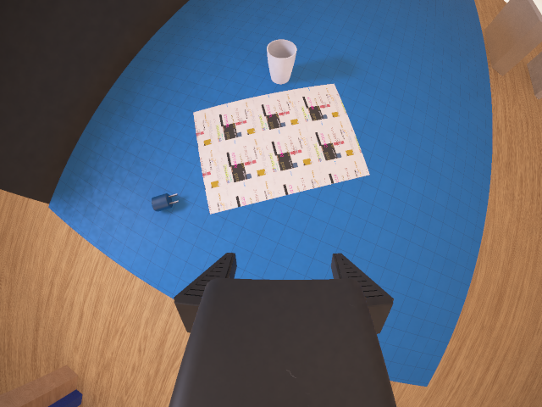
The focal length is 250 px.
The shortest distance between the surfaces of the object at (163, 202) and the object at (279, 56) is 11.4 in.
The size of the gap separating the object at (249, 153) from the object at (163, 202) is 1.9 in.
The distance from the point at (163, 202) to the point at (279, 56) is 13.9 in.
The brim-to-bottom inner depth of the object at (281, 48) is 3.2 in.
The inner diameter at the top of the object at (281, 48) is 2.0 in.
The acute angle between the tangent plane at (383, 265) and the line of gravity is 90 degrees.
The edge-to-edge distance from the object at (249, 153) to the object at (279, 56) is 0.7 in.
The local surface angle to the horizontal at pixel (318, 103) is 0 degrees.
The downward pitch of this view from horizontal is 79 degrees.
